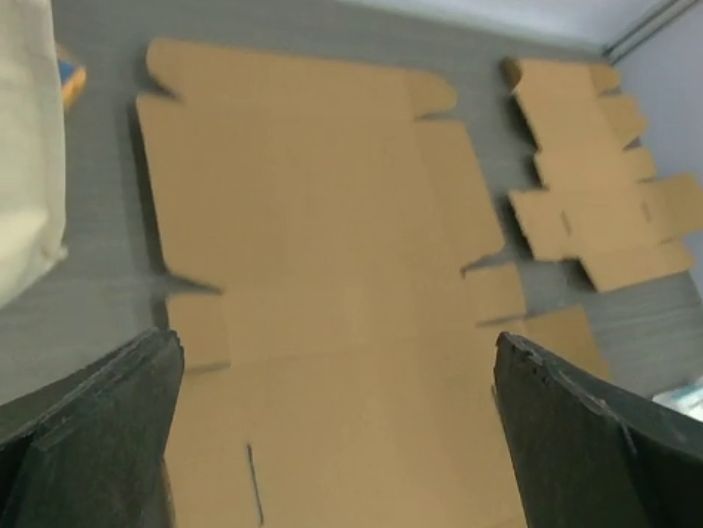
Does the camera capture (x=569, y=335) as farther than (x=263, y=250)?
Yes

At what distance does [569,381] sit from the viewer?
0.10m

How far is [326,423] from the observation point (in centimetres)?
48.1

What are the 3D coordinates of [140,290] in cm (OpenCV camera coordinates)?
(-16.2, 2.1, 44.8)

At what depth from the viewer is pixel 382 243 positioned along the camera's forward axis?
57.4cm

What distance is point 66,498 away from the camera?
8.6 centimetres

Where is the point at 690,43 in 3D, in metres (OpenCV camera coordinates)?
(0.494, -0.321, 0.847)

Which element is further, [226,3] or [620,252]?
[620,252]

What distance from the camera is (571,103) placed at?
81.0cm

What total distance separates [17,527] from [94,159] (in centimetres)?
44.2

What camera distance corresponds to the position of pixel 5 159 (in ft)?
0.96

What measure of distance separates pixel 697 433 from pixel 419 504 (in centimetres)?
45.3

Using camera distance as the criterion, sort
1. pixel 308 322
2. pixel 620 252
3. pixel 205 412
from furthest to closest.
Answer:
1. pixel 620 252
2. pixel 308 322
3. pixel 205 412

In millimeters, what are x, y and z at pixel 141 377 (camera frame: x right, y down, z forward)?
(-43, 23, 118)

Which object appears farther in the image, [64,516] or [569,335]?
[569,335]

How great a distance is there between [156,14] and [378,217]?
0.927 feet

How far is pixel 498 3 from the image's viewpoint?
79.0 centimetres

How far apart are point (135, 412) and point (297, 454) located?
1.206 ft

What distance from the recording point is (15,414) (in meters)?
0.09

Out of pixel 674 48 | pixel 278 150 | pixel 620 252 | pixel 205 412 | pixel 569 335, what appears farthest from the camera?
pixel 674 48

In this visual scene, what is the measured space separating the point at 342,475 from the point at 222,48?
40.8cm

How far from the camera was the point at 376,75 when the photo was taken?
651mm

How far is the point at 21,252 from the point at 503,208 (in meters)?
0.50
